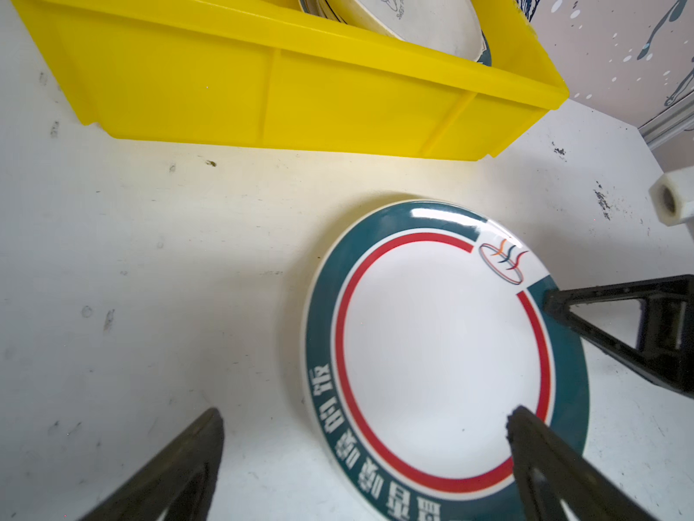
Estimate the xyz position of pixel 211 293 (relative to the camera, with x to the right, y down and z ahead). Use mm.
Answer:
(-78, 18, 175)

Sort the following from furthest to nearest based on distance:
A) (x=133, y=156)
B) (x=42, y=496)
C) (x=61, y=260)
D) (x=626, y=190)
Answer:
(x=626, y=190), (x=133, y=156), (x=61, y=260), (x=42, y=496)

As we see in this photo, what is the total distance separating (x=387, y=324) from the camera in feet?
0.64

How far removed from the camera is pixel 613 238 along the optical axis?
0.37m

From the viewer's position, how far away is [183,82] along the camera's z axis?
16.5cm

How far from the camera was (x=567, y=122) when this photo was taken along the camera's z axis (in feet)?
1.50

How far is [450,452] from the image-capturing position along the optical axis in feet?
0.58

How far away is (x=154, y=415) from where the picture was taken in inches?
5.70

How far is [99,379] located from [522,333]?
0.857ft

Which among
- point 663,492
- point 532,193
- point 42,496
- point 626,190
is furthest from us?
point 626,190

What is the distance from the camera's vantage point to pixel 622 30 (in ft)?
1.39

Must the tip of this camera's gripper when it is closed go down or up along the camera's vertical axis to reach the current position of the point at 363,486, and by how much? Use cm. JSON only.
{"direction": "down", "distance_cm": 5.9}

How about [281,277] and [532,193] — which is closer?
[281,277]

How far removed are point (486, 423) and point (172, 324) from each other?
0.20m

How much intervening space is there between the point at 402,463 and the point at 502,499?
0.06 m

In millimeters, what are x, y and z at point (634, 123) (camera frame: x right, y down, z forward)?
(620, -276, 585)

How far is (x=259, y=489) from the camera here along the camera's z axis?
14.9 centimetres

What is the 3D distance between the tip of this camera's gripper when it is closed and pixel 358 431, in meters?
0.08

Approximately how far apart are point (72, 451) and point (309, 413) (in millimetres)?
99

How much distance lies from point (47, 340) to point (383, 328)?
6.64 inches

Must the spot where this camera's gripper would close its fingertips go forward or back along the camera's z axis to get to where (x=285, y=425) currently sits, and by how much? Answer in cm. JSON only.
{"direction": "forward", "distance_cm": 6.8}

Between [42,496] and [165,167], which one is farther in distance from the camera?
[165,167]

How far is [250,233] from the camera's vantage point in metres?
0.20

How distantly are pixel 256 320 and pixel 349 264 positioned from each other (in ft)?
0.21

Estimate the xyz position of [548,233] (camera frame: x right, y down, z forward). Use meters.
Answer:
(0.232, -0.028, 0.321)

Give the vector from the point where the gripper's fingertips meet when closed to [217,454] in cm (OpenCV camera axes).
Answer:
(-4.5, 0.8, 0.1)

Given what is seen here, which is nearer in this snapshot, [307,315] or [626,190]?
[307,315]
